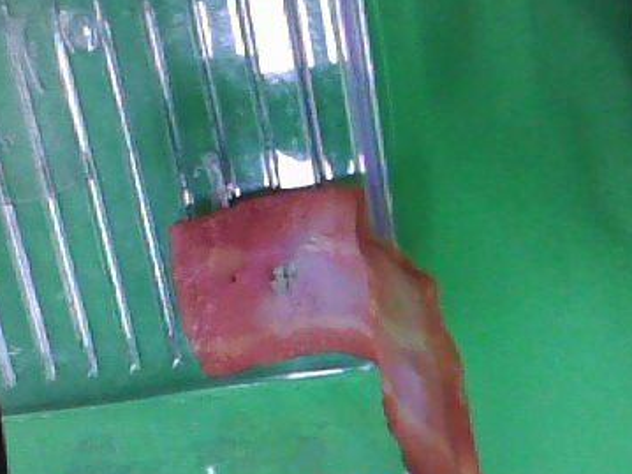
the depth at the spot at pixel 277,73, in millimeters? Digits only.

200

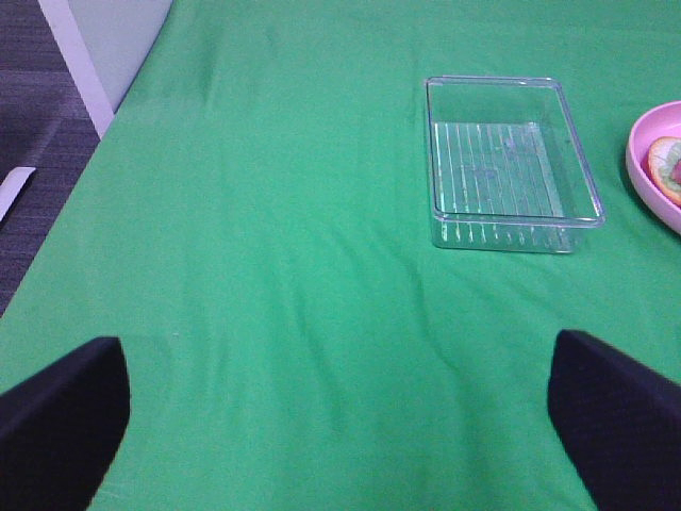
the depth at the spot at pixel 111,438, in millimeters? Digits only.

111

